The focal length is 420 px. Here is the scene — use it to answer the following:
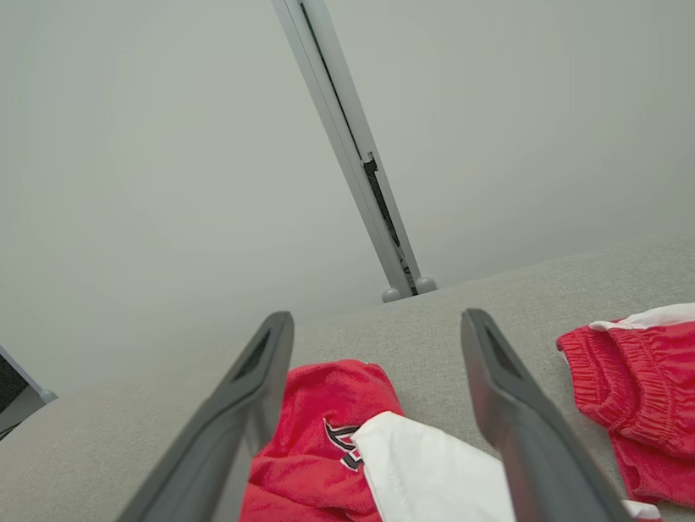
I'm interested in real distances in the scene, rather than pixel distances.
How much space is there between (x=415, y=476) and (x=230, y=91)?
0.651 metres

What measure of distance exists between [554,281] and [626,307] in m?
0.084

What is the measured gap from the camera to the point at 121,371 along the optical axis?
1.024 meters

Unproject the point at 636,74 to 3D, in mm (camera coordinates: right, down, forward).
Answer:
(428, -276, 582)

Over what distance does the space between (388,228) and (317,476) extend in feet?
1.893

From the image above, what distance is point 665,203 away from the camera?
0.661 m

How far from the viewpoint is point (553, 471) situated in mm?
62

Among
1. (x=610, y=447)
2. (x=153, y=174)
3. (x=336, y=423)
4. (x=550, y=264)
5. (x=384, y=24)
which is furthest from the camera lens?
(x=153, y=174)

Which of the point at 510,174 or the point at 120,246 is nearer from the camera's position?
the point at 510,174

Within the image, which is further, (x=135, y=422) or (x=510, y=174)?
(x=510, y=174)

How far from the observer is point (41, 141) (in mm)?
772

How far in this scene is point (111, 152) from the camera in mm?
766

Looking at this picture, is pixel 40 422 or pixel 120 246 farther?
pixel 120 246

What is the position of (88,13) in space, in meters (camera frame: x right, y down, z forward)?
(-0.412, -0.393, 0.662)

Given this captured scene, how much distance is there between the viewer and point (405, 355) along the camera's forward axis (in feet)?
1.327

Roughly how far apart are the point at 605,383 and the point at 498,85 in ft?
1.692

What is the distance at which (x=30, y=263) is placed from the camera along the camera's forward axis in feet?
2.979

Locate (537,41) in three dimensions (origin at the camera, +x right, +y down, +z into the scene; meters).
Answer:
(0.279, -0.322, 0.588)

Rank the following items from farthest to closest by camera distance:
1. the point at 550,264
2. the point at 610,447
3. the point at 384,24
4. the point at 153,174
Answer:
the point at 153,174 → the point at 384,24 → the point at 550,264 → the point at 610,447

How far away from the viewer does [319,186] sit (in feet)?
2.446

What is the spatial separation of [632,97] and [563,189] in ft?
0.553

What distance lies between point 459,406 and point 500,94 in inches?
19.97

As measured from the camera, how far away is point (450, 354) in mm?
379
